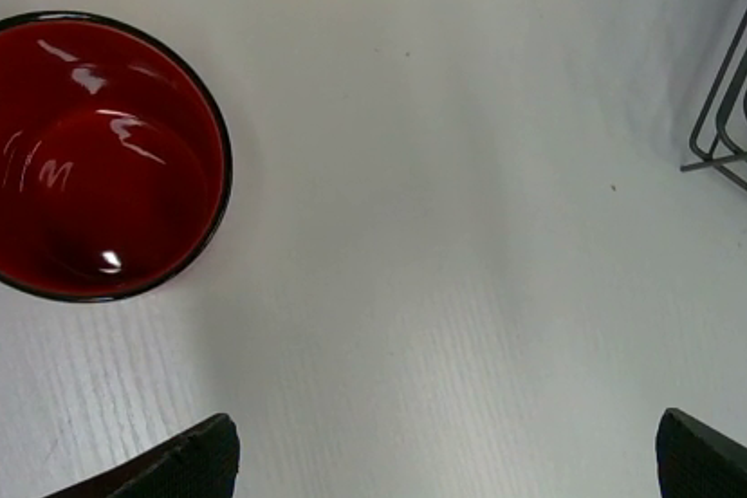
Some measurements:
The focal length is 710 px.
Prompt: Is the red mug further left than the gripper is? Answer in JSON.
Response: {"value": true}

